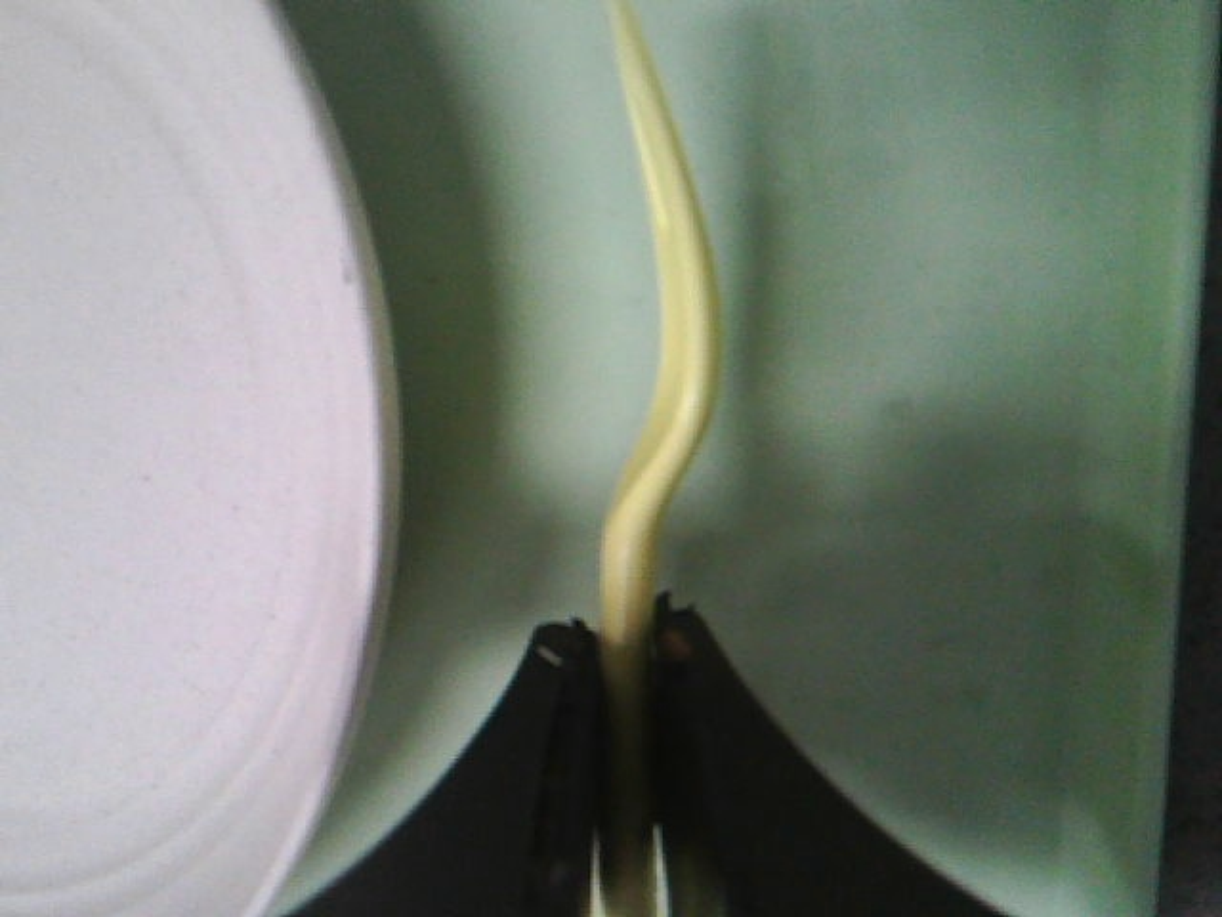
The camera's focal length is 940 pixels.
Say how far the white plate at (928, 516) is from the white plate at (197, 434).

Roughly 11.6 centimetres

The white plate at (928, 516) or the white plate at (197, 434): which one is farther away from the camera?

The white plate at (197, 434)

